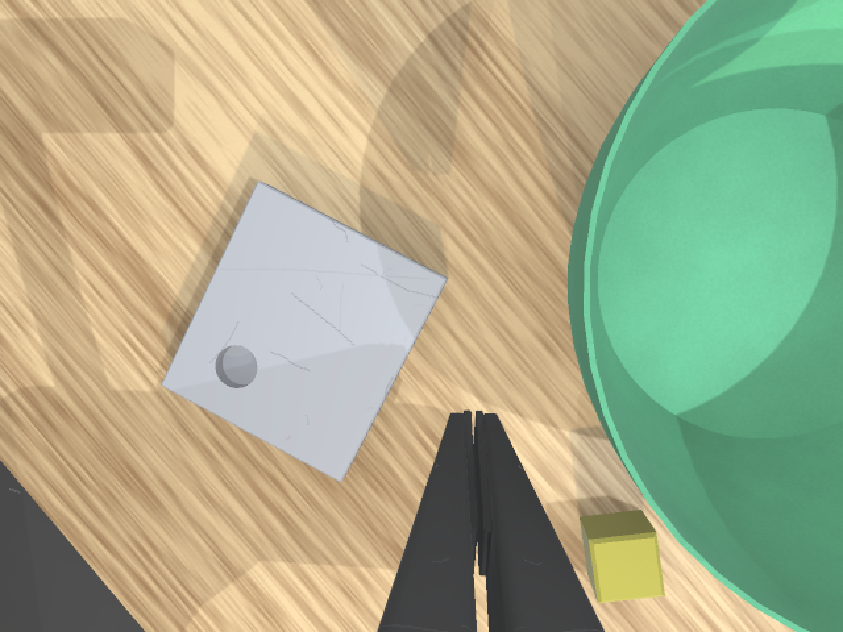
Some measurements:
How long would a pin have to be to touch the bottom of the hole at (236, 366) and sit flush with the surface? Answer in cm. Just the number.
0.5
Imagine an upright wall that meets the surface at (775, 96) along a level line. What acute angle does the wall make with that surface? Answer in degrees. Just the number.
22
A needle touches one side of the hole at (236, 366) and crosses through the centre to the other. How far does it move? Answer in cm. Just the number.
1.3
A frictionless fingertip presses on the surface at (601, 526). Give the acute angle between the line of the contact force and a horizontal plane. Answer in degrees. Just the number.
0
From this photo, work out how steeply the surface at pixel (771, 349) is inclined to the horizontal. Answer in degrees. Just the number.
0
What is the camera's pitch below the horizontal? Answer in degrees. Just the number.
83
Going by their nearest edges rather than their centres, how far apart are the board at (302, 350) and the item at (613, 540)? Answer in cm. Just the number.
6.7
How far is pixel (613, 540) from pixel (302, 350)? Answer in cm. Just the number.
10.1
